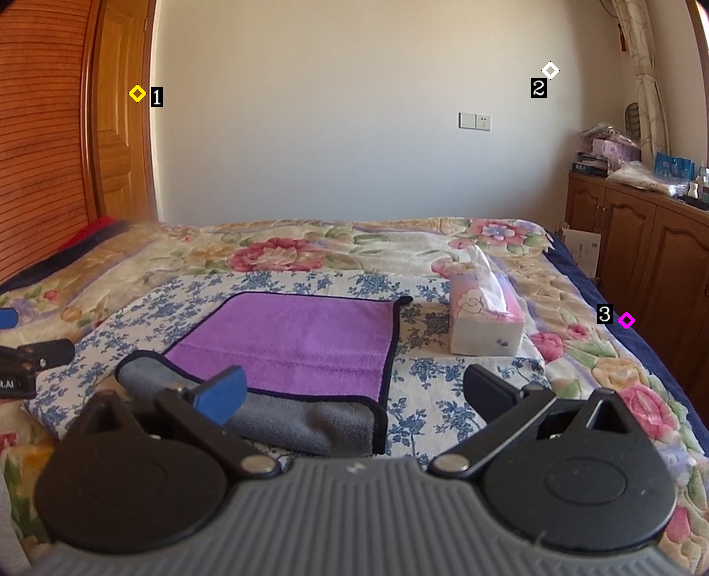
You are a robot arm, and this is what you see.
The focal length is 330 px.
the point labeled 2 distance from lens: 1.119 m.
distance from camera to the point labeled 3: 0.899 m.
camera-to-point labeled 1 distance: 1.247 m.
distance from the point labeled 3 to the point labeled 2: 1.206 m.
